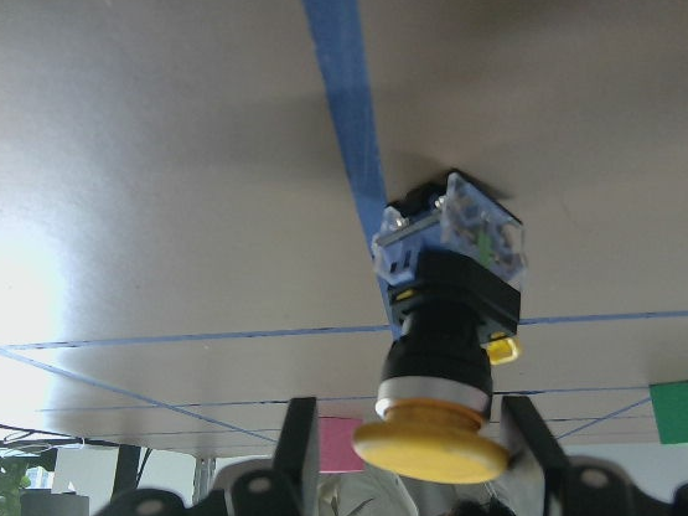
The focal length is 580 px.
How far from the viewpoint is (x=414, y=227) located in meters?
0.15

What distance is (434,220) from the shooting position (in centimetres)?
15.5

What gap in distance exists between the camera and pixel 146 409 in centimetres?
58.3

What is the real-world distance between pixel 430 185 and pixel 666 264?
125 mm

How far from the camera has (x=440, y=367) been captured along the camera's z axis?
5.36 inches

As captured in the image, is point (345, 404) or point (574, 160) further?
point (345, 404)

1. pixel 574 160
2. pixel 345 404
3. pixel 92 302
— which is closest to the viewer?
pixel 574 160

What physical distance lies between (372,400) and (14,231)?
0.40 m

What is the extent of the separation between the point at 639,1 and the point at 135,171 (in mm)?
127

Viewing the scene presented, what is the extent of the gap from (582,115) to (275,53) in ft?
0.24

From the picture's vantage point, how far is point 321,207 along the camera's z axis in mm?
182

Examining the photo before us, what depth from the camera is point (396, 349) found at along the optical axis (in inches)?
5.72

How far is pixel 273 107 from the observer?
0.14 meters

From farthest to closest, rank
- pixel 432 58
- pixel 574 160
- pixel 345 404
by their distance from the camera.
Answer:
pixel 345 404 → pixel 574 160 → pixel 432 58

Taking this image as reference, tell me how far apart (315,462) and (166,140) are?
0.09m

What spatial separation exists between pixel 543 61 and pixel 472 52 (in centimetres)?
1.6

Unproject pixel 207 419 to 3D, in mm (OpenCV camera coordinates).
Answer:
(-153, 181, 654)

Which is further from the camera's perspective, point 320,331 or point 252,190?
point 320,331

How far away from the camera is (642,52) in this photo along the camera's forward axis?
0.12 m

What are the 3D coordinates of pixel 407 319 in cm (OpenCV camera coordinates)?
(1.7, 1.6, 15.1)

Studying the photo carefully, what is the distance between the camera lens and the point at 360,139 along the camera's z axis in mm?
148

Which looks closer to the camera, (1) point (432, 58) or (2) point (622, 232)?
(1) point (432, 58)

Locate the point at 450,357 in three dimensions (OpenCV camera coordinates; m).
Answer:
(0.025, 0.024, 0.137)
